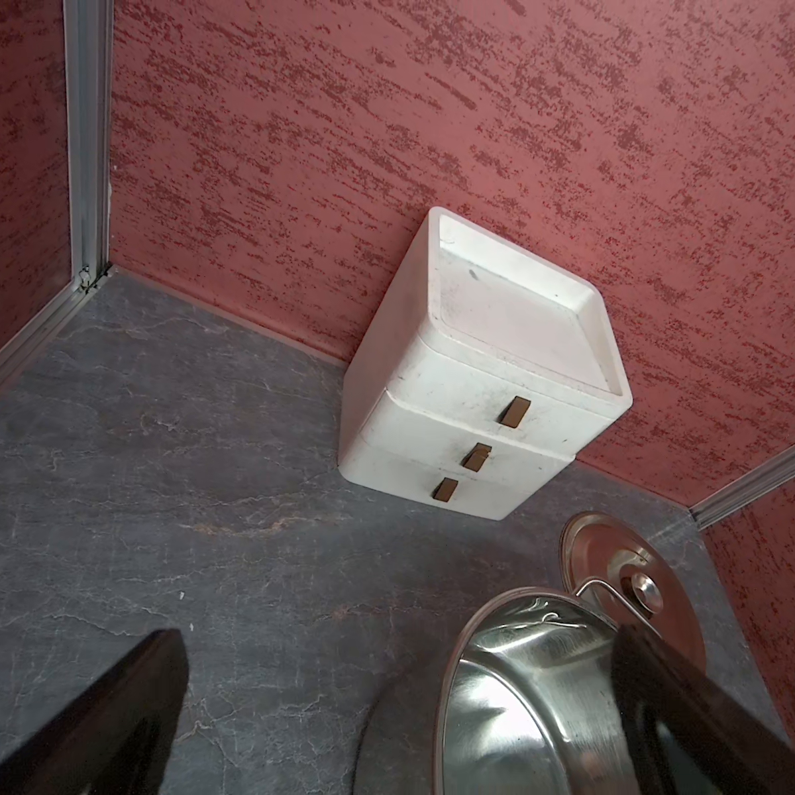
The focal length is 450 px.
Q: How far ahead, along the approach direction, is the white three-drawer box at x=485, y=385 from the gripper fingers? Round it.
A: around 0.36 m
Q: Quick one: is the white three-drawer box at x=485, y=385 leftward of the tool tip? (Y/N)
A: N
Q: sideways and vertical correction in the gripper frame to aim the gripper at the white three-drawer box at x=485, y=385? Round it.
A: right by 0.09 m, down by 0.11 m
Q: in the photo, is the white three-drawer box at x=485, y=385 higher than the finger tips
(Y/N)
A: Y
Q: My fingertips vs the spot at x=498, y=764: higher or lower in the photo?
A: higher
